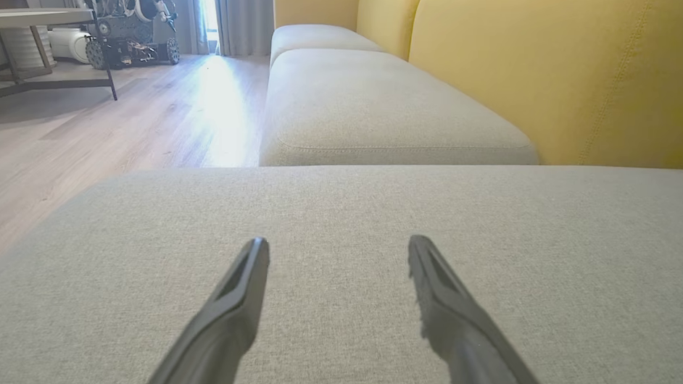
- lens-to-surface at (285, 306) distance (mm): 252
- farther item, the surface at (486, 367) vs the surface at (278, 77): surface at (278, 77)
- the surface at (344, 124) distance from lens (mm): 703
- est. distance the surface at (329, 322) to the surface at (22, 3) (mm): 3238
